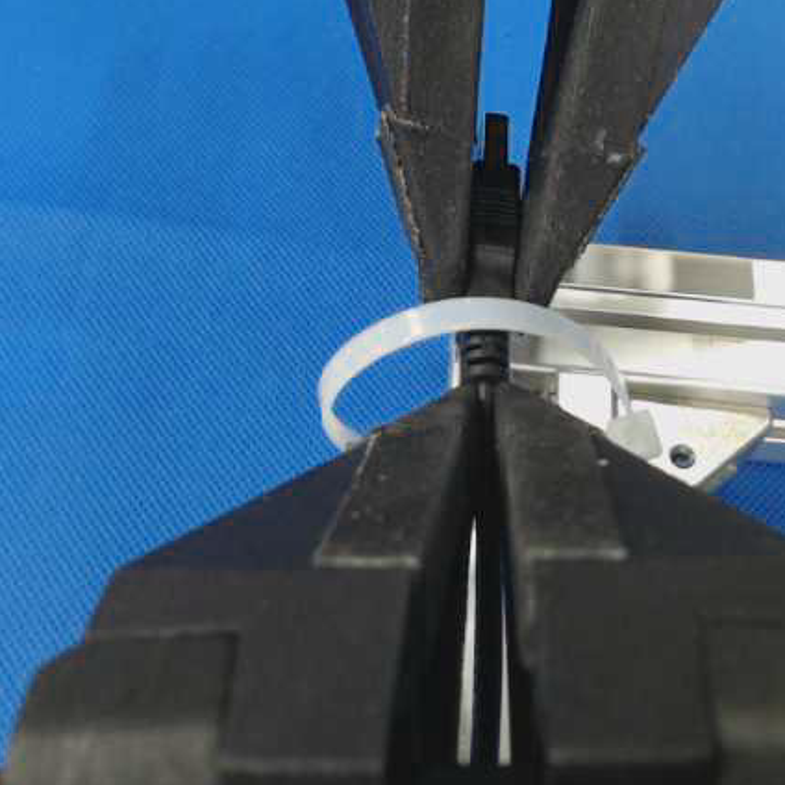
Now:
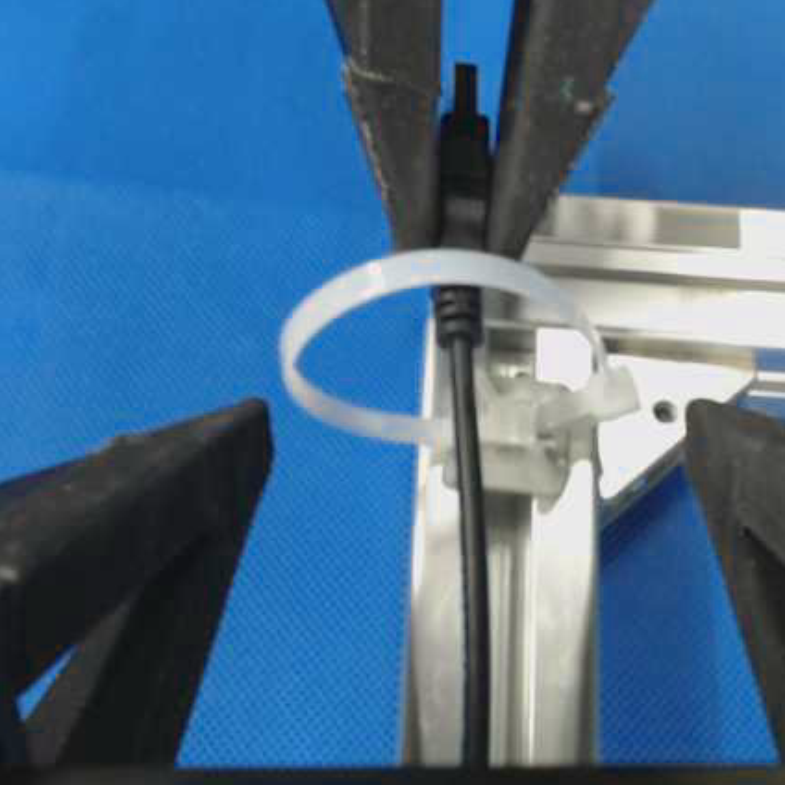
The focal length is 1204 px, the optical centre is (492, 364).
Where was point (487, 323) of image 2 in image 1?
[514, 366]
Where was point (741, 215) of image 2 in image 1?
[754, 265]
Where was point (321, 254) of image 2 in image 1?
[343, 294]
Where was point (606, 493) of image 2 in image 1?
hidden
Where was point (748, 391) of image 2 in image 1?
[763, 438]
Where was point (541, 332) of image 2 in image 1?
[565, 376]
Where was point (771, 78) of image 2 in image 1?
[780, 132]
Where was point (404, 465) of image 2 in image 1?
hidden
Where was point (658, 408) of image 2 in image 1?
[675, 452]
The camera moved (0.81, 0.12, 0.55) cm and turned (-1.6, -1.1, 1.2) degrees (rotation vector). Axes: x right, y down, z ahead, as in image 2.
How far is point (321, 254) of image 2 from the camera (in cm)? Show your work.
Match in image 1: (343, 294)
Lens distortion: small
Corrected for the turn = (343, 294) rotated by (1.6, 1.1, -1.2) degrees = (364, 263)
Parallax in x = 364 - 321 = 43 px
Pixels from centre = 364 - 492 = -128 px
Depth = (focal length · move right - pixels from centre · move ahead) / parallax = (1204 · 0.81 - (-128) · 0.55) / 43 = (975.24 - (-70.4)) / 43 = 1045.64 / 43 = 24.3 cm
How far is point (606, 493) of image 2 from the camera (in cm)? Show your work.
Match in image 1: hidden, so can't triangulate
Estimated depth ≈ 19.7 cm
